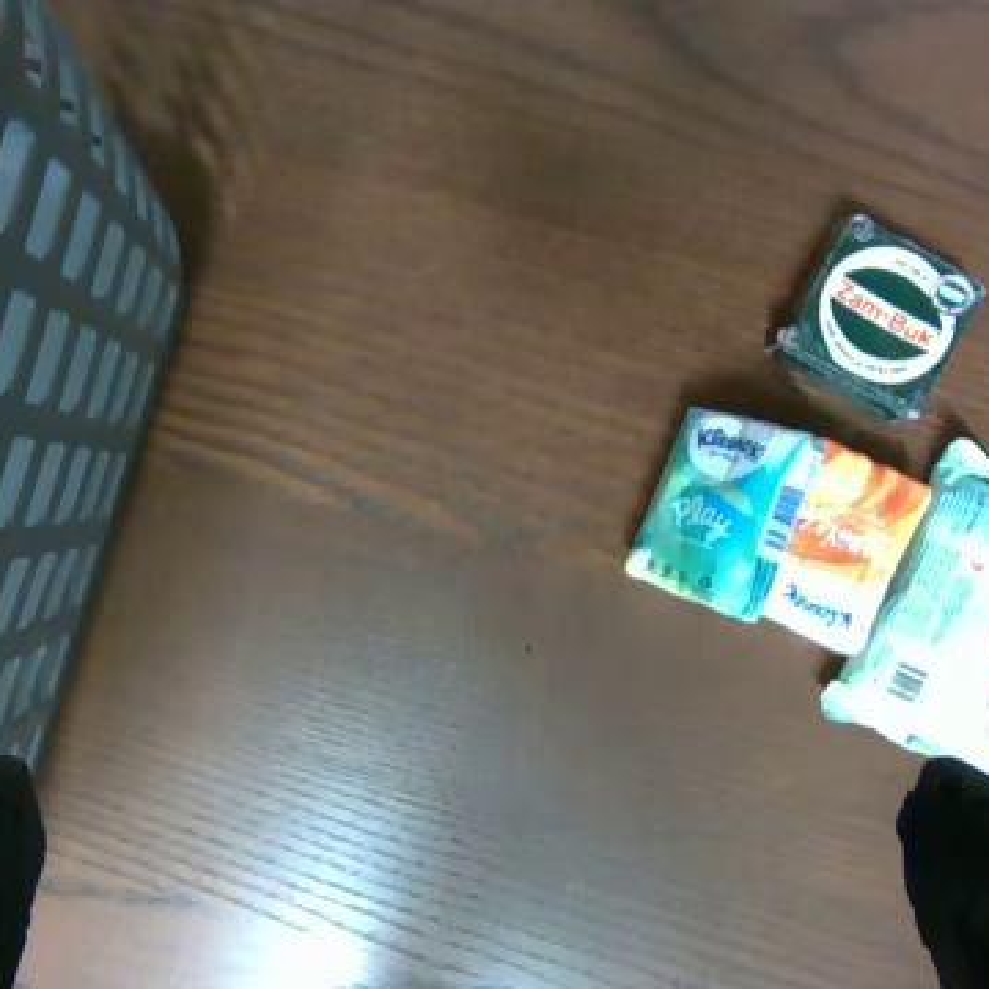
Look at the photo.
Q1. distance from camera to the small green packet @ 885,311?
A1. 35.8 centimetres

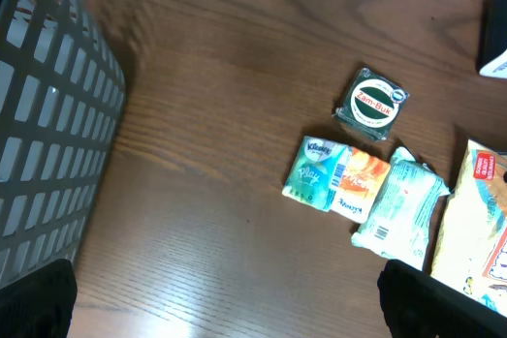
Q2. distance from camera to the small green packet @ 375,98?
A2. 35.8 centimetres

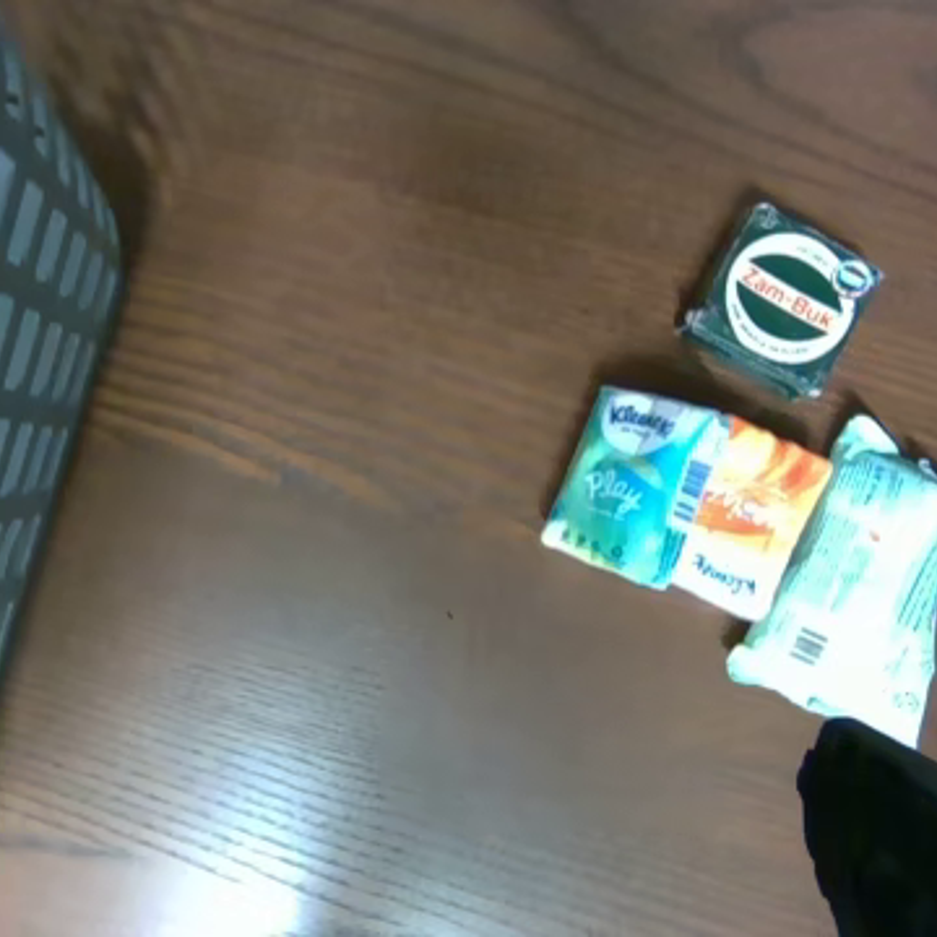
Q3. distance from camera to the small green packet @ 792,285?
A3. 35.8 centimetres

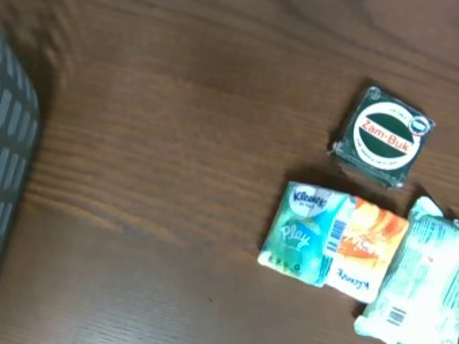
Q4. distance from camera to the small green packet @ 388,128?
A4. 35.8 centimetres

